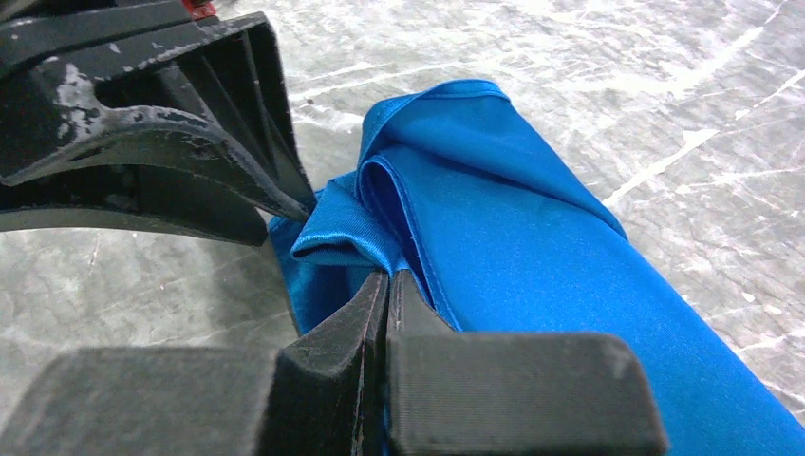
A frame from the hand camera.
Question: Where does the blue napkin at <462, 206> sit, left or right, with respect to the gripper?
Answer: right

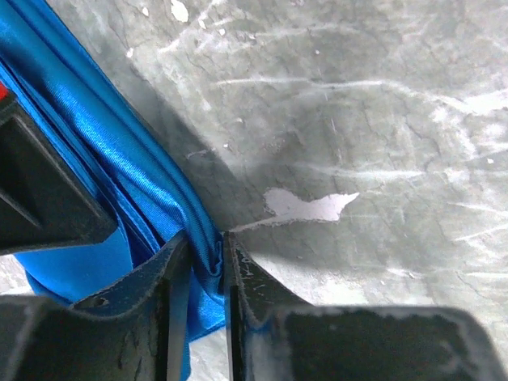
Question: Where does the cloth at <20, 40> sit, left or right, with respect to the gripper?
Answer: left

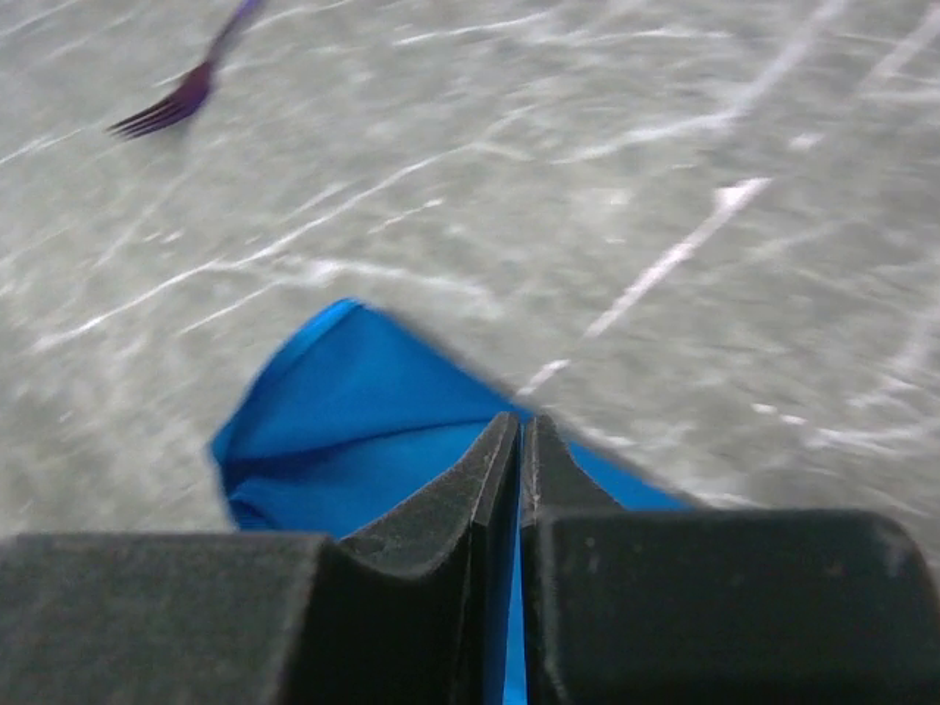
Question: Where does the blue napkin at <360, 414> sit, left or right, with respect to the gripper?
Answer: left

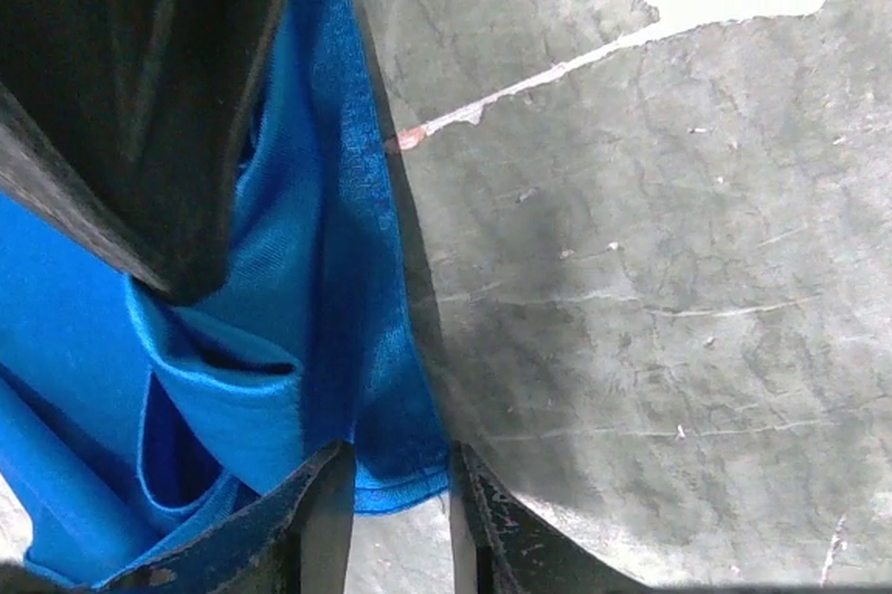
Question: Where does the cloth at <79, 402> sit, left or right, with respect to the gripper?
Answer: left

